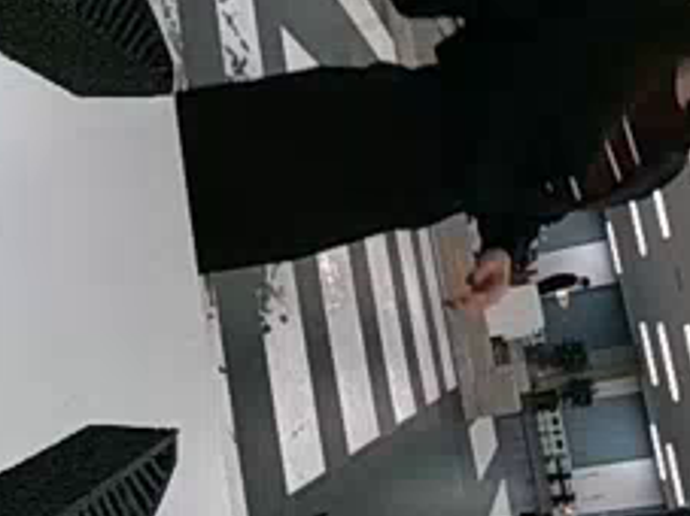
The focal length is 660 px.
* **greater camera distance (the point at (372, 7), the point at (335, 168)):** the point at (372, 7)
* **farthest of the point at (68, 414) and the point at (302, 481):** the point at (302, 481)
* **farther of the point at (445, 229) and the point at (436, 456):** the point at (445, 229)
* **the point at (390, 256) depth (from camera):** 15.9 ft
* **point-to-point distance the point at (390, 256)–the point at (302, 481):** 7.9 ft
